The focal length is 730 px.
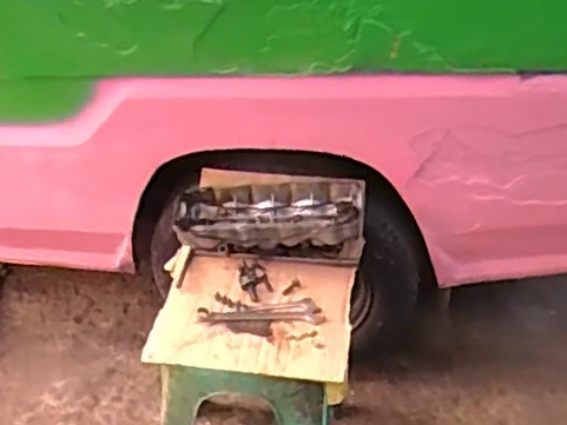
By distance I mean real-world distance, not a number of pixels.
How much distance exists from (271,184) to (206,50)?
0.27 m

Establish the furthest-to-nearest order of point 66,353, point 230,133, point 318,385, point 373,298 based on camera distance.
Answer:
point 66,353
point 373,298
point 230,133
point 318,385

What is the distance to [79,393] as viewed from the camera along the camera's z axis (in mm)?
1606

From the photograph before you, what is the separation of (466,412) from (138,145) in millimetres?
902

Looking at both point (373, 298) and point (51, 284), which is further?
point (51, 284)

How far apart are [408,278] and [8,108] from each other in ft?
2.62

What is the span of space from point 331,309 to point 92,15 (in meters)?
0.60

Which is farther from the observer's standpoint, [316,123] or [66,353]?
[66,353]

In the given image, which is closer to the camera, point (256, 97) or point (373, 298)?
point (256, 97)

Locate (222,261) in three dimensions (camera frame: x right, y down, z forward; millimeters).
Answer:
(-104, 84, 1248)

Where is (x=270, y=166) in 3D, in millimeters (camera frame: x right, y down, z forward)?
(-23, -81, 1295)

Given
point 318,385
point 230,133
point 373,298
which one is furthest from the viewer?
point 373,298

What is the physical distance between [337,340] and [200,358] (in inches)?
8.25

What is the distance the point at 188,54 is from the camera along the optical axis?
3.866 feet

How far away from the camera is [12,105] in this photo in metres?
1.27

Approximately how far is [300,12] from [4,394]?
41.48 inches

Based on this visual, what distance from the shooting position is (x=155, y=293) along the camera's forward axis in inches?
71.63

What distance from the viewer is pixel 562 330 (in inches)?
67.89

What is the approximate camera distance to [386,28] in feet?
3.63

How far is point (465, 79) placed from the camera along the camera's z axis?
44.24 inches

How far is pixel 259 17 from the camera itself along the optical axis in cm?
111.8

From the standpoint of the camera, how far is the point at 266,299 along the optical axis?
3.918 feet

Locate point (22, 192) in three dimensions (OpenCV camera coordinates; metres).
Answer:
(-0.497, -0.038, 1.399)
